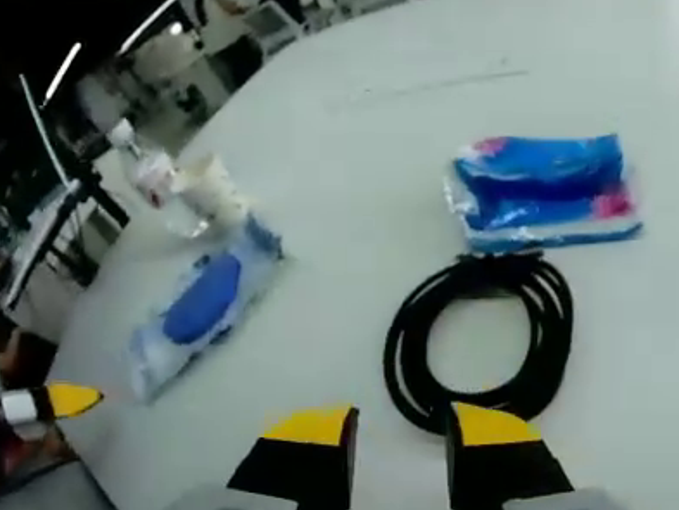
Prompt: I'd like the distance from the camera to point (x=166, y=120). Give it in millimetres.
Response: approximately 4248 millimetres

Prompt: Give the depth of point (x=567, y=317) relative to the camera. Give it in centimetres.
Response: approximately 15.3 centimetres

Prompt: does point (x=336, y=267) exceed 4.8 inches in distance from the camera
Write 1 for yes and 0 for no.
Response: 1

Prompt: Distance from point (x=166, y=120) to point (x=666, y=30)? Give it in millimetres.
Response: approximately 5057 millimetres

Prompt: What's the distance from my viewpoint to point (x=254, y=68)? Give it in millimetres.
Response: approximately 2897 millimetres

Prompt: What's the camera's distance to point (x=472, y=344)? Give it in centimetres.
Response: approximately 20.0 centimetres

